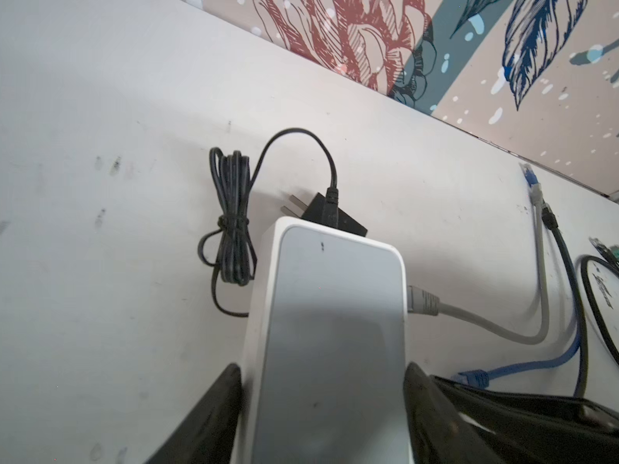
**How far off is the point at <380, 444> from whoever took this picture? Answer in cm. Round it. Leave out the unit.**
10

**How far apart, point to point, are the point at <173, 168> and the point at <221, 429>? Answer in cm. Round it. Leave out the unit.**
17

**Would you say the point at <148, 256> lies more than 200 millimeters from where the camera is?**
No

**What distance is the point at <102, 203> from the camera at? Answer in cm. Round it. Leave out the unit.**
16

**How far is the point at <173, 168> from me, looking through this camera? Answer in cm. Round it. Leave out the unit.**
19

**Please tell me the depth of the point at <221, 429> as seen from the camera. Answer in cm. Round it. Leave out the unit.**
8

